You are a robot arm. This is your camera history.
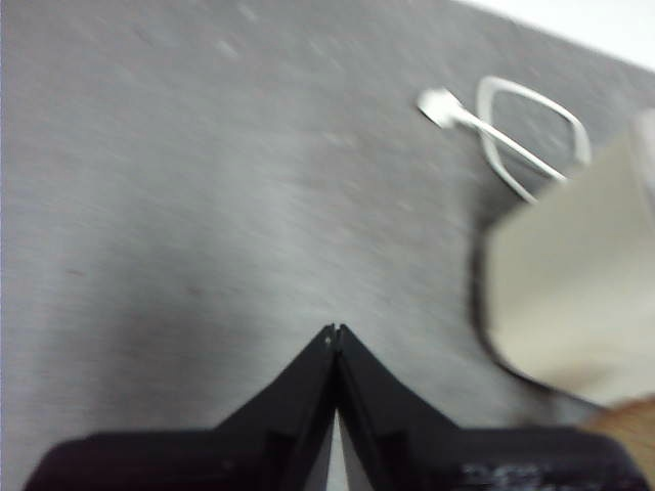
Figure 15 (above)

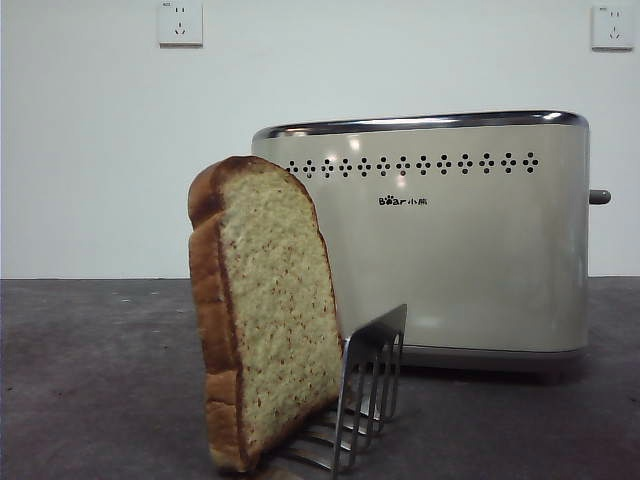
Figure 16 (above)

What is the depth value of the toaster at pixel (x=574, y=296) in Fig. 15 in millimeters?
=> 308
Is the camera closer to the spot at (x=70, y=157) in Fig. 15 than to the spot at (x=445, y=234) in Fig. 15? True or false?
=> True
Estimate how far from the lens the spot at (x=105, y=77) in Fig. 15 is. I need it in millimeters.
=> 378
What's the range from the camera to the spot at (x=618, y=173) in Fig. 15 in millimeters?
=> 299
